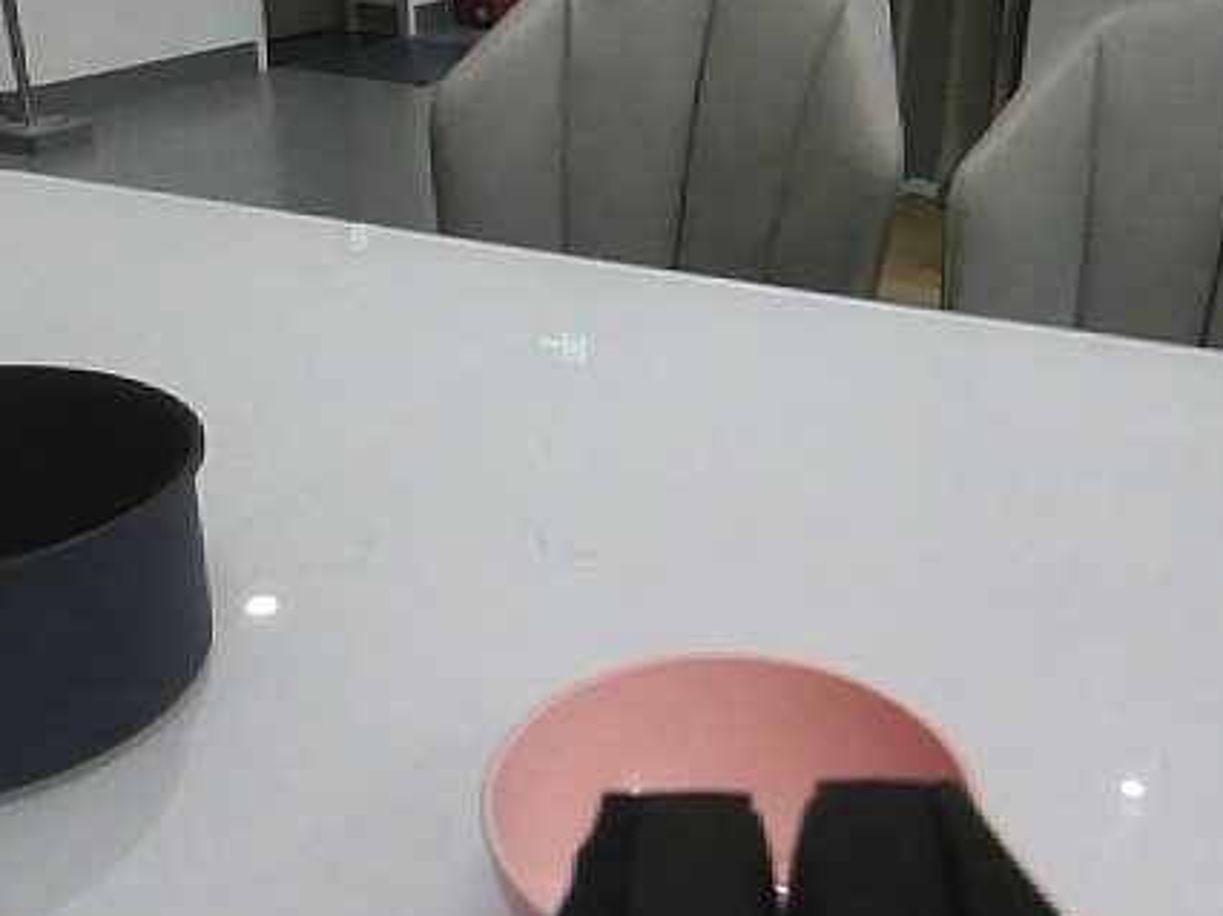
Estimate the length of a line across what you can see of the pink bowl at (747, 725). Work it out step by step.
True size: about 13.0 cm
Opposite edges: (485, 819), (926, 726)
Size in pixels = sqrt((926 - 485)^2 + (819 - 726)^2) = 451 px
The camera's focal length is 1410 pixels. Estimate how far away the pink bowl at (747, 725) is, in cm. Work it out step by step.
Depth = focal length * true size / size in pixels = 1410 * 13.0 / 451 = 40.6 cm
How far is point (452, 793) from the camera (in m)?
0.469
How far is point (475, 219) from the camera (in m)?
1.411
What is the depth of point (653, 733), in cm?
43.8
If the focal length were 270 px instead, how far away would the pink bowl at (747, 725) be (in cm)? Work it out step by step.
Depth = focal length * true size / size in pixels = 270 * 13.0 / 451 = 7.8 cm
